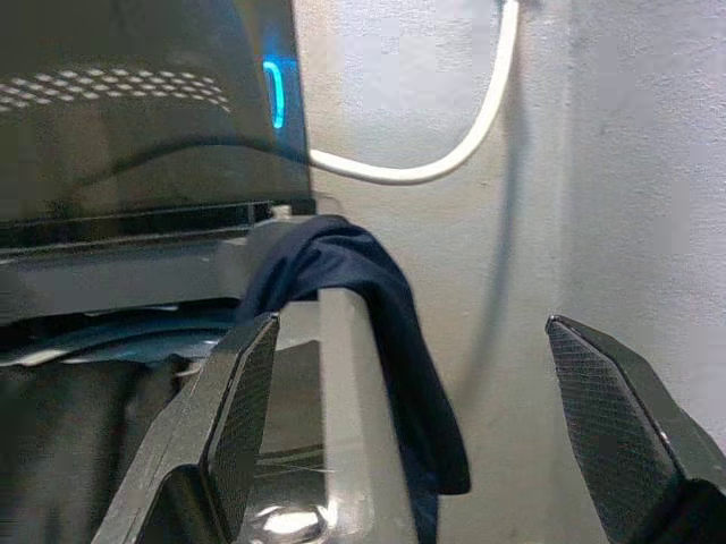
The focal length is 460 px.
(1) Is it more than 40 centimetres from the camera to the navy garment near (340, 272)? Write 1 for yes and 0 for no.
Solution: 0
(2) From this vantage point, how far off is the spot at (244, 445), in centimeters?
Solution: About 8.5 centimetres
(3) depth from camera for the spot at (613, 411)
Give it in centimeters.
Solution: About 8.3 centimetres
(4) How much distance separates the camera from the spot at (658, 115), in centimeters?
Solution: About 43.4 centimetres
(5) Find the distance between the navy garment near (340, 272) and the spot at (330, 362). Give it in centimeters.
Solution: About 7.8 centimetres
